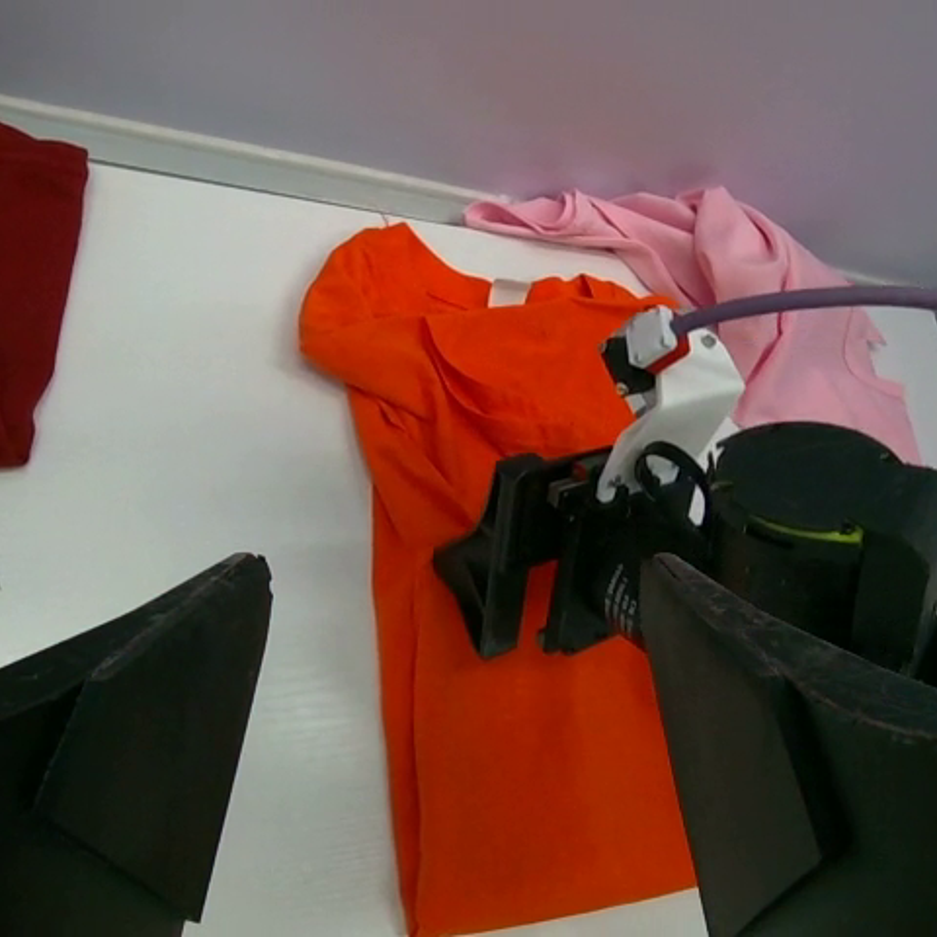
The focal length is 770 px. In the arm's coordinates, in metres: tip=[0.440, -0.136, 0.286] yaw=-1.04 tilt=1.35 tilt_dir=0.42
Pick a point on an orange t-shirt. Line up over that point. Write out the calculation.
Orange t-shirt: pixel (529, 770)
Where the gripper would land: (237, 721)
Error right in the picture: about 0.157 m
Error up in the picture: about -0.019 m
Picture right, in the arm's axes = (cos(yaw), sin(yaw)) = (cos(-1.04), sin(-1.04)) = (0.506, -0.862)
Picture up, in the arm's axes = (-sin(yaw), cos(yaw)) = (0.862, 0.506)
Move = error right * picture right + error up * picture up = 0.157 * (0.506, -0.862) + (-0.019) * (0.862, 0.506) = (0.063, -0.145) m
New position = tip + move = (0.440, -0.136) + (0.063, -0.145) = (0.503, -0.281) m
Length of the move = sqrt(0.063^2 + (-0.145)^2) = 0.158 m
Lined up before moving (within 0.02 m)? 0.158 >= 0.02, so no
